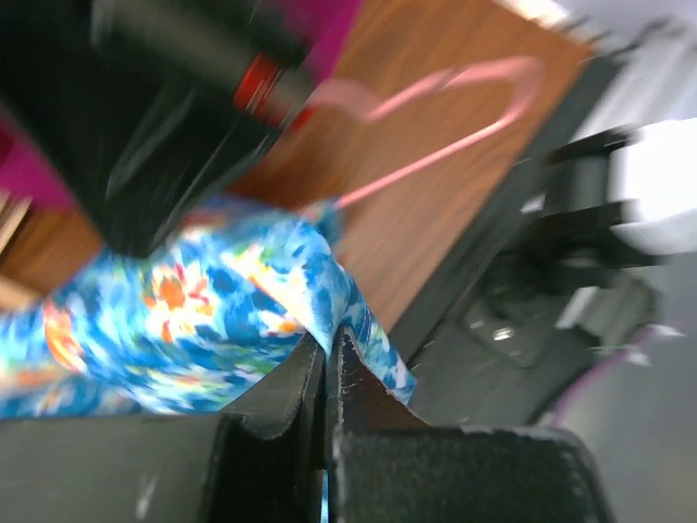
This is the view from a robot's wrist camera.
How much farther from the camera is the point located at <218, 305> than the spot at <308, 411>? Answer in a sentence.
The extra depth of the point located at <218, 305> over the spot at <308, 411> is 7.5 centimetres.
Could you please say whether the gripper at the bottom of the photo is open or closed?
The gripper looks closed, with its tips together at the fabric.
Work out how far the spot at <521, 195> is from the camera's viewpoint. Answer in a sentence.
The distance from the camera to the spot at <521, 195> is 41.3 centimetres.
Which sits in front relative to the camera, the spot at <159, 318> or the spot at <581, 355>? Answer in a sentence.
Of the spot at <159, 318> and the spot at <581, 355>, the lower depth value goes to the spot at <159, 318>.
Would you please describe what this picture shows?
A gripper is at a piece of bright blue floral fabric beside a pink hanger-like loop, with a wooden surface and blurry dark and grey equipment behind.
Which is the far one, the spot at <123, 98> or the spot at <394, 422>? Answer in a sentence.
In terms of distance to the camera, between the spot at <123, 98> and the spot at <394, 422> the larger belongs to the spot at <123, 98>.
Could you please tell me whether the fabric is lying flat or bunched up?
The fabric is bunched up and creased.
